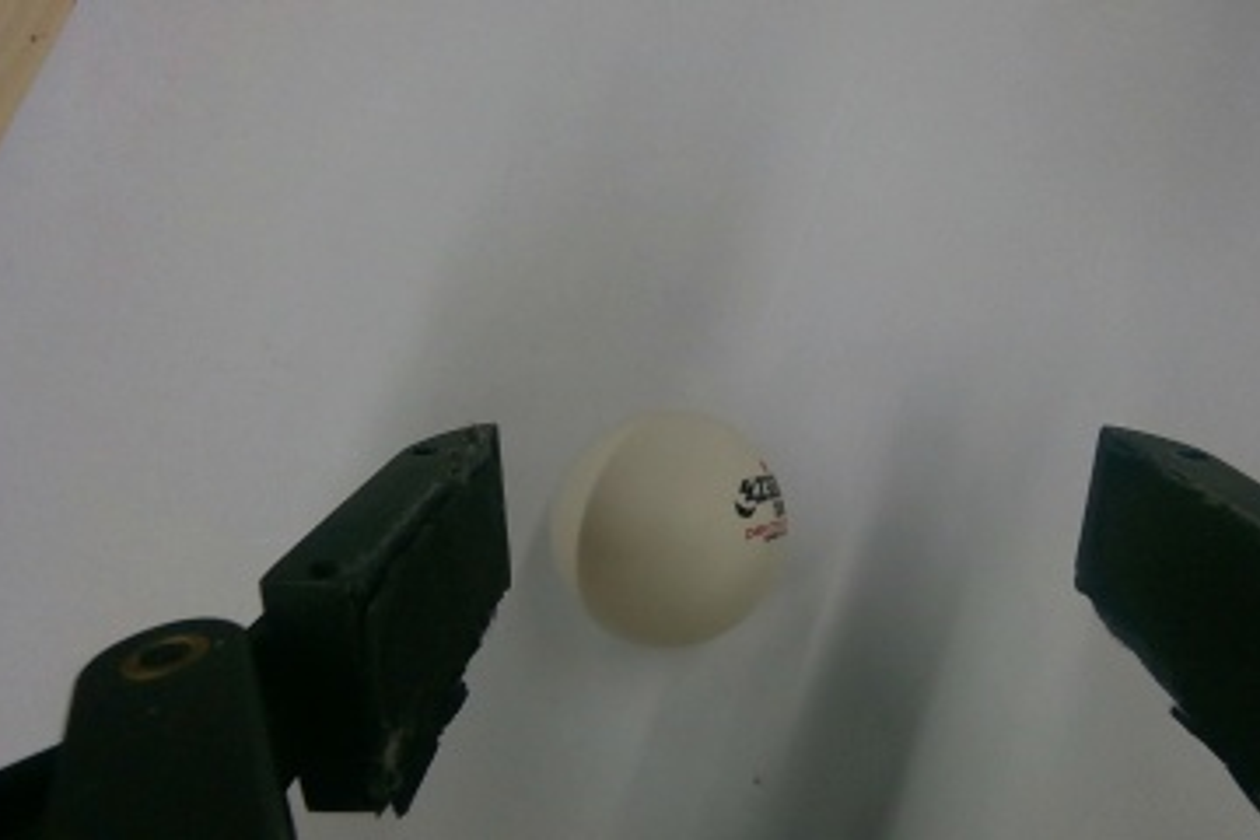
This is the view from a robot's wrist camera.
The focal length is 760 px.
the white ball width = 0.038 metres
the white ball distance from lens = 0.119 metres
